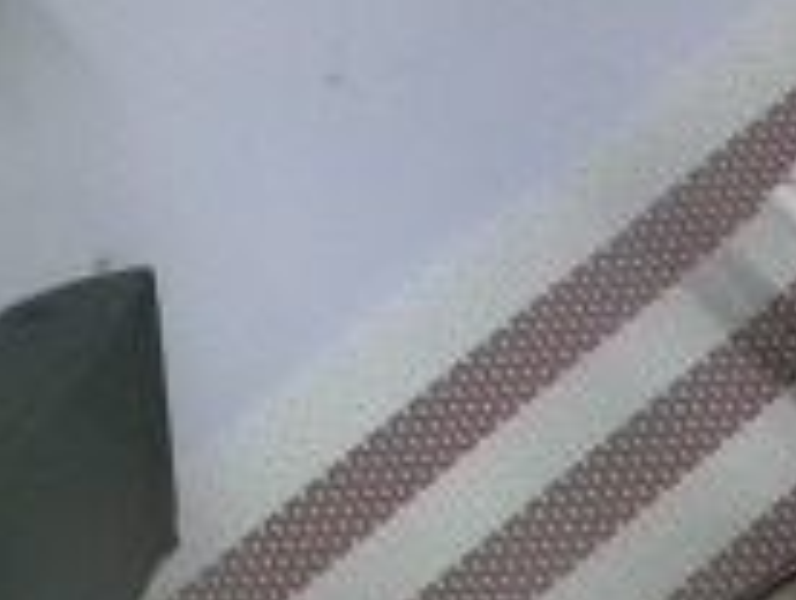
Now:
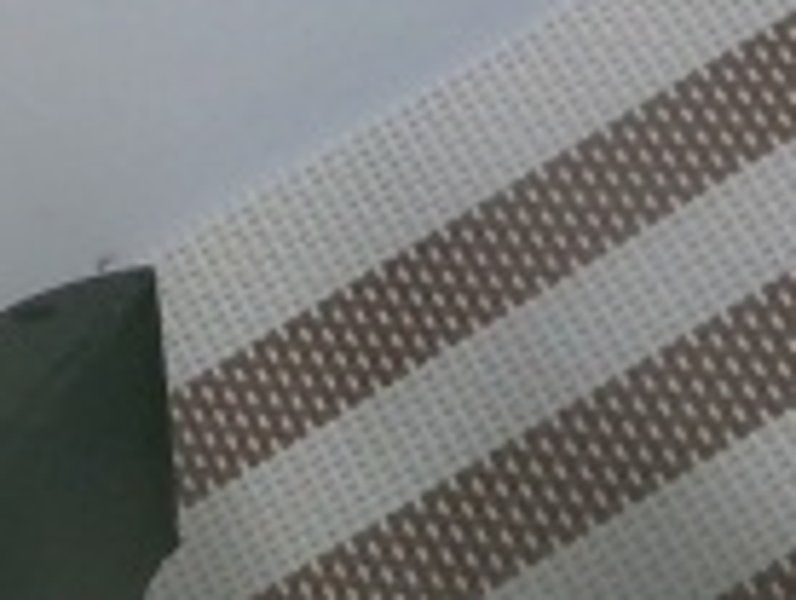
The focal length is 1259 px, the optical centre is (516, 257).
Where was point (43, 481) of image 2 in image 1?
on the gripper
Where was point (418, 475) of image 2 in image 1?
out of view
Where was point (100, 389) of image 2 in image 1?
on the gripper
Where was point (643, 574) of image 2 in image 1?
out of view
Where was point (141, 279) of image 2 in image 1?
on the gripper
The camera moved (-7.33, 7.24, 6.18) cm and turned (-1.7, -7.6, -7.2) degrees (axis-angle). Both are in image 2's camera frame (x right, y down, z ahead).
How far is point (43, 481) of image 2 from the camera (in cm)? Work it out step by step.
Same point in image 1: it moves with the camera, so can't triangulate
Depth by eye ~ 7.6 cm
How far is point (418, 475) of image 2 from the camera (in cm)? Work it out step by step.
Same point in image 1: out of view, so can't triangulate
Depth by eye ~ 12.5 cm
